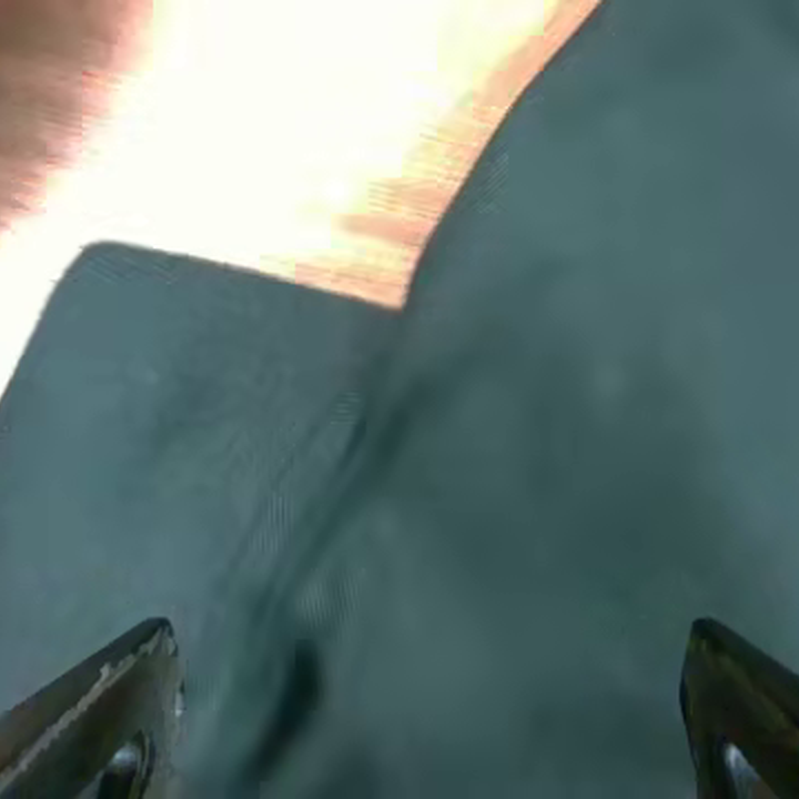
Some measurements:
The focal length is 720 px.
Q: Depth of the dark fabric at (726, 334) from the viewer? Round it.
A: About 7 in
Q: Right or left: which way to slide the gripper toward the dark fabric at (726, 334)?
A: Right
